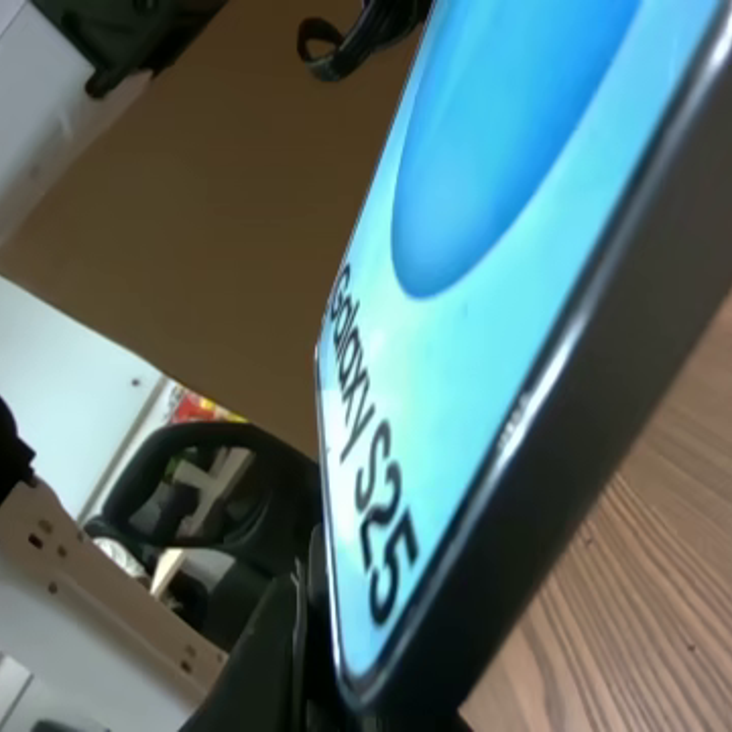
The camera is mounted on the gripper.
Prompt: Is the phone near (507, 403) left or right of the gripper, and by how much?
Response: For the phone near (507, 403): 1.1 centimeters right.

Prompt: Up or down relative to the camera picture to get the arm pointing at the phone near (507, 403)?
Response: I'd say up.

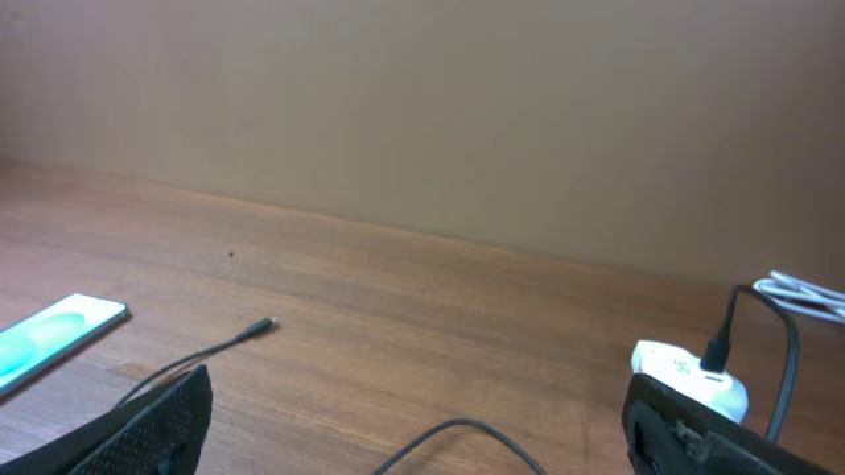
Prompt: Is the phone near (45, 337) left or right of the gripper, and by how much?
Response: For the phone near (45, 337): 32.5 centimeters left.

